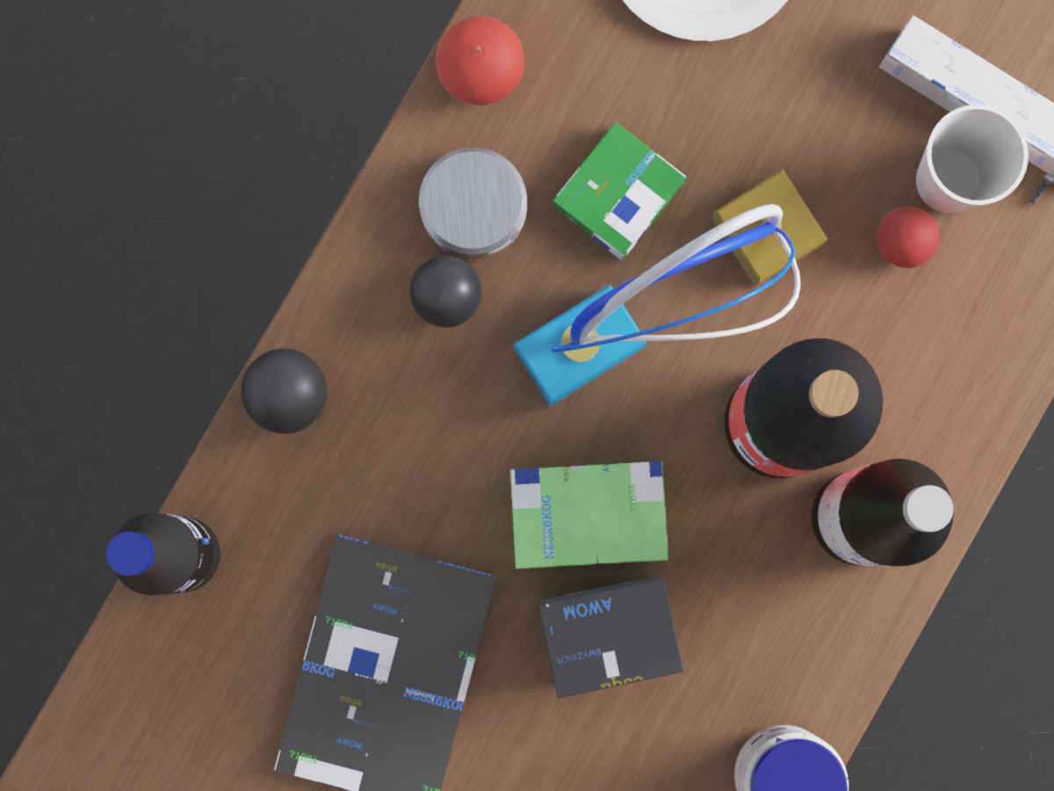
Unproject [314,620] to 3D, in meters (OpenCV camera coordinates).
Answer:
(-0.167, 0.177, 1.683)

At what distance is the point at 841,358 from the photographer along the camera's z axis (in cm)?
145.0

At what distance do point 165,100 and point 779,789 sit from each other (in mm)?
1248

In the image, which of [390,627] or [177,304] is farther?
[177,304]

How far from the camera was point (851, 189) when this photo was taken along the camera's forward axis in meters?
1.720

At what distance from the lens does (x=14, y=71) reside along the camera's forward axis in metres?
2.478

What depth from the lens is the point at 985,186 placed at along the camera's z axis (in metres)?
1.697

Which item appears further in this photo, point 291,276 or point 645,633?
point 291,276

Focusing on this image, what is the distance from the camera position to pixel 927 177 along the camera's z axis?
5.383 feet

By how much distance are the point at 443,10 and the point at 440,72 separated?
824mm

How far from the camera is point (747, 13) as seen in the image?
5.639ft

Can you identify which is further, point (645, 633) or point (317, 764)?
point (317, 764)

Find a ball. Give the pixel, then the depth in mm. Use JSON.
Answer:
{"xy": [284, 391], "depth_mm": 1641}

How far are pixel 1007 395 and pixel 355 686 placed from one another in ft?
1.855

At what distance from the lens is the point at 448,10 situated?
248.3cm

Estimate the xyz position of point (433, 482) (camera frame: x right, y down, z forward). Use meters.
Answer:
(-0.074, 0.069, 1.702)

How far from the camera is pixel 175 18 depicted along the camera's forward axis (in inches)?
97.74

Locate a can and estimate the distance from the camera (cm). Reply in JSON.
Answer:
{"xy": [472, 203], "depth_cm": 168.4}

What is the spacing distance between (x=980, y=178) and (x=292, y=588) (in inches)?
25.09
